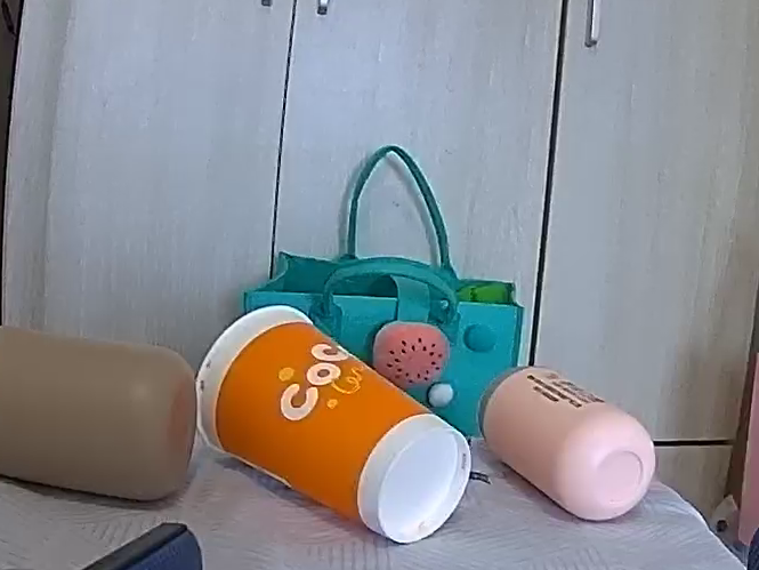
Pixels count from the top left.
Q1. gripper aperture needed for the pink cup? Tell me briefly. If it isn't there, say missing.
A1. roughly 60 mm

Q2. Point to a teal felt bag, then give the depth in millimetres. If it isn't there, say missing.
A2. (387, 294), 940 mm

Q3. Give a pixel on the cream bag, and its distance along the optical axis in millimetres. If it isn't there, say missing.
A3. missing

